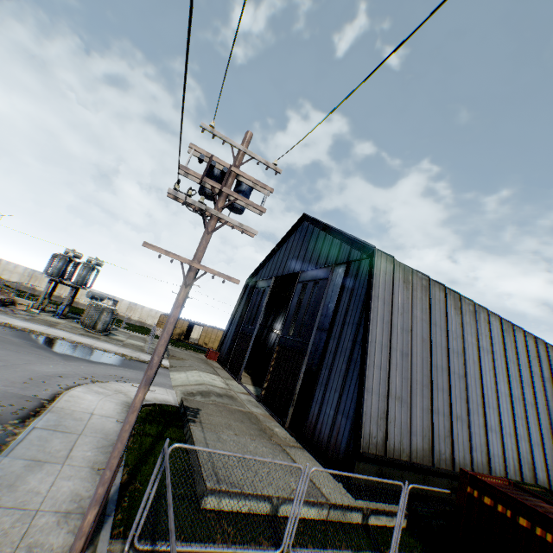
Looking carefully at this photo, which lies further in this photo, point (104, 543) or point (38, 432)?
point (38, 432)

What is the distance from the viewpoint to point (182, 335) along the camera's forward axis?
4569 centimetres

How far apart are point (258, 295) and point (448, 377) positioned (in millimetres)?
19197

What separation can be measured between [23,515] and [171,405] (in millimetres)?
9709

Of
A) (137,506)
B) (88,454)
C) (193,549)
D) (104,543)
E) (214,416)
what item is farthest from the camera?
(214,416)

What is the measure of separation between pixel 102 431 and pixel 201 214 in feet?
29.0

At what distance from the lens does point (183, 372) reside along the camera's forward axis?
2339 centimetres

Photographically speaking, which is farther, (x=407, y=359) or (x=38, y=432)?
(x=407, y=359)

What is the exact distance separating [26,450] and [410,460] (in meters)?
13.9

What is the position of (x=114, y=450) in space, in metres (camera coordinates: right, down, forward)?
(-3.31, 3.56, 5.65)

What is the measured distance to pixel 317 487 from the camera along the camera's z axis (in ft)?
33.3

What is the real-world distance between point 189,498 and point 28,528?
3.82 meters

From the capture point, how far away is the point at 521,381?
1778 centimetres

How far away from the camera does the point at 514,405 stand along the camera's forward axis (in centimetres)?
1684

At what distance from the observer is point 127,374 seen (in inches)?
735

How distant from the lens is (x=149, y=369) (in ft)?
19.7

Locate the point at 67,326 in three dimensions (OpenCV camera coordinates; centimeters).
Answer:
(-2054, 489, 2722)

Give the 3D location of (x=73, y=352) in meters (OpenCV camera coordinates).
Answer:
(-14.26, 5.36, 19.38)

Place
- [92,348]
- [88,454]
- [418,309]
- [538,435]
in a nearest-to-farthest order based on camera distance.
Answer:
[88,454], [418,309], [538,435], [92,348]

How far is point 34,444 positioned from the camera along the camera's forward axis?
316 inches

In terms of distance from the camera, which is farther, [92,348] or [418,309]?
[92,348]

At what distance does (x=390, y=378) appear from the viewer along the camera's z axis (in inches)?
501

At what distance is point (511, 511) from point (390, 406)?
15.6 feet
